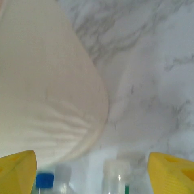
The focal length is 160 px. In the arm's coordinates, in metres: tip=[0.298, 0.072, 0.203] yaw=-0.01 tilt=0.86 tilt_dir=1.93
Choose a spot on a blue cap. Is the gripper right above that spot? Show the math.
Blue cap: at (45, 180)
Spot straight below the gripper: (137, 158)
Gap right in the image ≈ -0.148 m
Gap up in the image ≈ -0.034 m
Image right, in the arm's axes = (cos(yaw), sin(yaw)) = (cos(-0.01), sin(-0.01)) = (1.000, -0.010)
Image up, in the arm's axes = (-sin(yaw), cos(yaw)) = (0.010, 1.000)
Move = gap right × image right + gap up × image up = -0.148 × (1.000, -0.010) + (-0.034) × (0.010, 1.000) = (-0.148, -0.033) m
New position = tip + move = (0.298, 0.072) + (-0.148, -0.033) = (0.150, 0.039) m
Length of the move = √((-0.148)² + (-0.033)²) = 0.152 m
Lined up (within 0.02 m)? 0.152 ≥ 0.02, so no
